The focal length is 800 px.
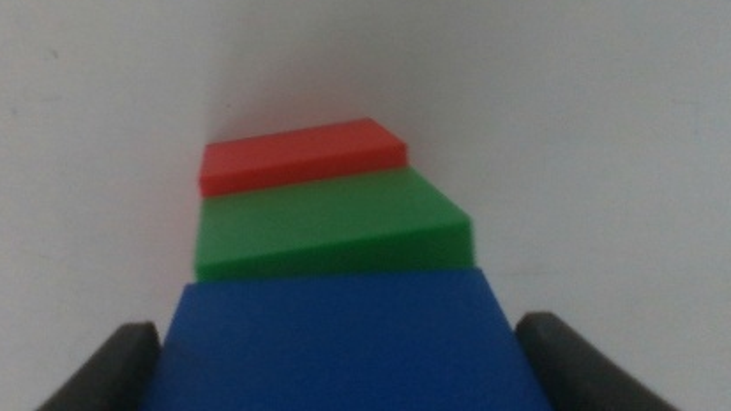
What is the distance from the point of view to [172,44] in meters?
0.223

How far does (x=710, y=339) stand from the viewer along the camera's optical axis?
0.898 feet

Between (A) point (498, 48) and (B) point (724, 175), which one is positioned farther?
(B) point (724, 175)

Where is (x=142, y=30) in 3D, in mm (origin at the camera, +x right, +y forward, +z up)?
(-63, 221, 49)

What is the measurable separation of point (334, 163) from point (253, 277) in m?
0.058

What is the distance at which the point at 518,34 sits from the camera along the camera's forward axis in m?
0.242

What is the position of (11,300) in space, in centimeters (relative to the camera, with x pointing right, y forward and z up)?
(-10.3, 23.0, -2.8)

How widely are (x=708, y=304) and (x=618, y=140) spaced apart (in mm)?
64

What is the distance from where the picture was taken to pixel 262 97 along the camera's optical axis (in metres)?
0.231

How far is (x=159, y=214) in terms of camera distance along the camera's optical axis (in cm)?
23.2

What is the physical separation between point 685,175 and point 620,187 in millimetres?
22

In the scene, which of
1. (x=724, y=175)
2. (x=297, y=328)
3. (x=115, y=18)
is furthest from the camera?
(x=724, y=175)

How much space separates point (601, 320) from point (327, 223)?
0.404 feet

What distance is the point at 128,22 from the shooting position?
0.220m

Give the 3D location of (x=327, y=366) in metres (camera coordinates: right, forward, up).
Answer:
(-0.006, 0.120, -0.024)

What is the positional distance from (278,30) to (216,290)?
0.104 m

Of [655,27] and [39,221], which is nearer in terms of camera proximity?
[39,221]

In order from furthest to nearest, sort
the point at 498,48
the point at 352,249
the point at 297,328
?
the point at 498,48
the point at 352,249
the point at 297,328

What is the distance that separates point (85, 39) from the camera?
0.218 metres

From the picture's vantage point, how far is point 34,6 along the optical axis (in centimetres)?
21.4

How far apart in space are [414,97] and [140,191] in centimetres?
8.5

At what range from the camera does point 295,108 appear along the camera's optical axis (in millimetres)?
234
